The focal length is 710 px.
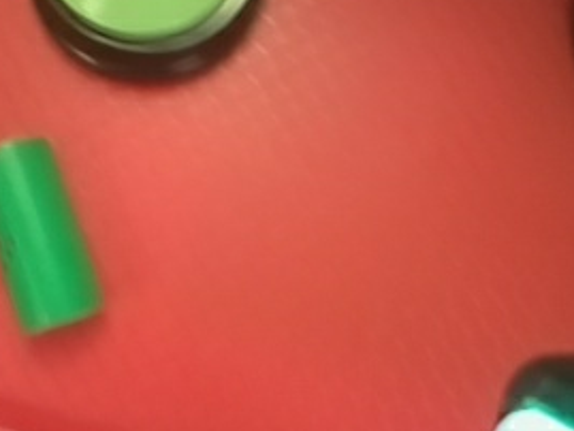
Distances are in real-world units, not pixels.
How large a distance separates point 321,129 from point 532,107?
0.263 ft

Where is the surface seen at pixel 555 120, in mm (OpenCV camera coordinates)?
(101, -35, 267)

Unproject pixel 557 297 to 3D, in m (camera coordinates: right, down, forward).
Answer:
(0.099, 0.030, 0.261)

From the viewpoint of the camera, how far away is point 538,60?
10.56 inches

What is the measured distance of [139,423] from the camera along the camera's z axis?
24.2 centimetres

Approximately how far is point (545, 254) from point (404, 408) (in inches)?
3.01

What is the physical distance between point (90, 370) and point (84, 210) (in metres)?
0.06

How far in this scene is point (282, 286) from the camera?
251 mm

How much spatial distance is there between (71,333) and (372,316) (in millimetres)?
106

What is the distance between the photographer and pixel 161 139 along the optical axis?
250 millimetres

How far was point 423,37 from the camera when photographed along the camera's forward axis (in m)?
0.26

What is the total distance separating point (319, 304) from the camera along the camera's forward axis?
25.2cm

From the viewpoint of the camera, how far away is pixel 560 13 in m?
0.27

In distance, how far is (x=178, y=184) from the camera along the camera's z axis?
250 mm

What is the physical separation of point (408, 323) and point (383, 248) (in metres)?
0.03

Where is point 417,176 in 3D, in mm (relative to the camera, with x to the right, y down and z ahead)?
(47, -14, 260)

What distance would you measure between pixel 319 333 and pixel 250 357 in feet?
0.08

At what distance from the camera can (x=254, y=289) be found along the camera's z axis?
250 millimetres
